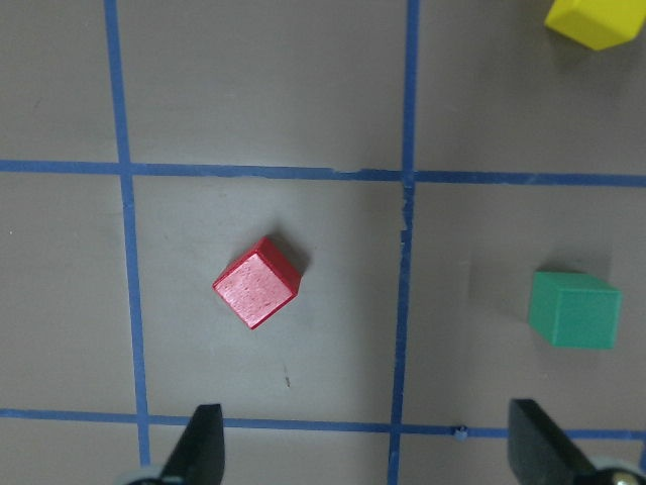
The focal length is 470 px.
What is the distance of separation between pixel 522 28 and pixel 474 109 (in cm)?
7.0

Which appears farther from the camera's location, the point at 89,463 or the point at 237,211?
the point at 89,463

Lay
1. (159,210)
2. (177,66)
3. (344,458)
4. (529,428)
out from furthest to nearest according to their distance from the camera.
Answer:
(344,458) → (159,210) → (177,66) → (529,428)

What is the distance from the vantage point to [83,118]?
39.0 cm

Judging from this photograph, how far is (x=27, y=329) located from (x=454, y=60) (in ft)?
1.461

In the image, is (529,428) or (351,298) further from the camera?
(351,298)

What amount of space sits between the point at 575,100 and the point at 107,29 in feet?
1.253

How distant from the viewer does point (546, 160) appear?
1.280ft

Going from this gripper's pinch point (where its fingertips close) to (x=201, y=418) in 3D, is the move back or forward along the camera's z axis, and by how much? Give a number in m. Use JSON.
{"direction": "back", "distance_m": 0.025}

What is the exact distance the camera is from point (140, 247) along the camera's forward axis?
1.355 ft

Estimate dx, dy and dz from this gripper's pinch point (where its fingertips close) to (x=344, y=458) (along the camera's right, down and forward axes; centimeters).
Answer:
(0.6, 15.1, 29.6)

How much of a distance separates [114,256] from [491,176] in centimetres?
33.4

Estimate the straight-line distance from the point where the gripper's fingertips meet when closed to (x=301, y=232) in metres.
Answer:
0.259

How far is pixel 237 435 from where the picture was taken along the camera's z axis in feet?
1.486

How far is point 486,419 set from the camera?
1.456 ft

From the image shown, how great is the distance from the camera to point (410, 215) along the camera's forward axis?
403mm

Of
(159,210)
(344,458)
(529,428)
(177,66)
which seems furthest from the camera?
(344,458)

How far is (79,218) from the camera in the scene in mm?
408

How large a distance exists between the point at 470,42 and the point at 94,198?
0.339m

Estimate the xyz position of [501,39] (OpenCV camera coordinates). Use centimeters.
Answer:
(13.9, -16.2, 37.1)

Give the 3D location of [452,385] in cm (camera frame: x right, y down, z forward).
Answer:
(11.8, 13.1, 43.7)

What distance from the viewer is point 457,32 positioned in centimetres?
37.0

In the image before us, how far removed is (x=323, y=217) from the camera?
1.328ft

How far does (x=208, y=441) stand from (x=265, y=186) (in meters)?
0.290

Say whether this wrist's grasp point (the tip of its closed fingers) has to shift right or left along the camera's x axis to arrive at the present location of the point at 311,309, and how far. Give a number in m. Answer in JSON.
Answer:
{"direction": "left", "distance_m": 0.025}

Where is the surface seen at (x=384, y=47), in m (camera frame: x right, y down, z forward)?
(0.047, -0.157, 0.373)
